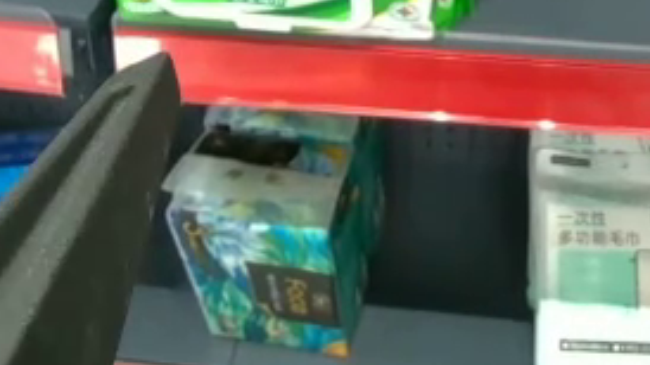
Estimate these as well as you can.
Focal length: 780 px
Q: I'd like the distance from the camera to the spot at (x=202, y=86). No need to be exact. Tell me briefly.
A: Somewhere near 43 cm.
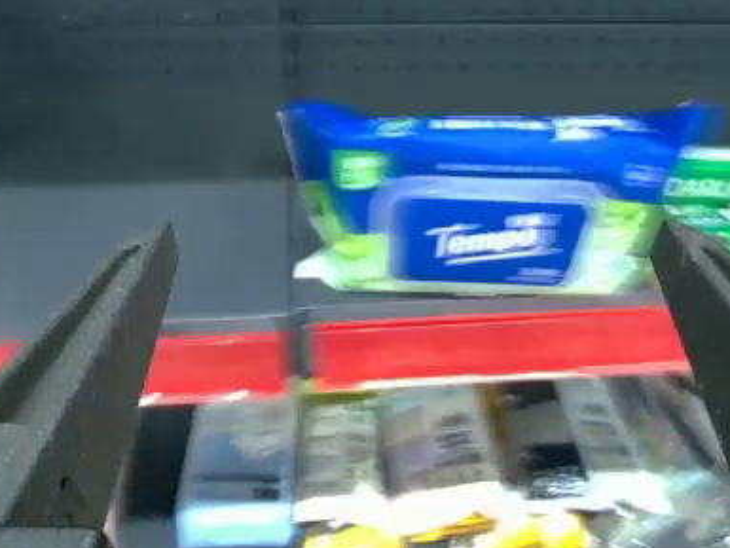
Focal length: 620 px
Q: I'd like the distance from the camera to the spot at (x=133, y=317). No need to be exact. Tell me briefly.
A: Somewhere near 11 cm.
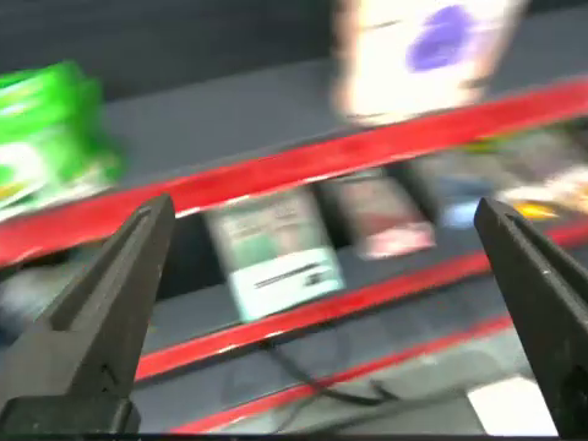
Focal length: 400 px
Q: I'd like the distance from the camera to the spot at (x=468, y=31). No need to be exact. Tell me briefly.
A: Somewhere near 36 cm.
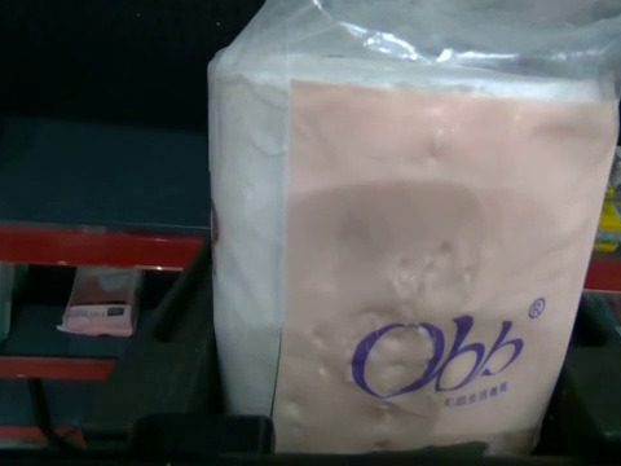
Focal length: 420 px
Q: I'd like the distance from the camera to the spot at (x=66, y=333). No need to be exact. Tell me briefly.
A: Somewhere near 76 cm.
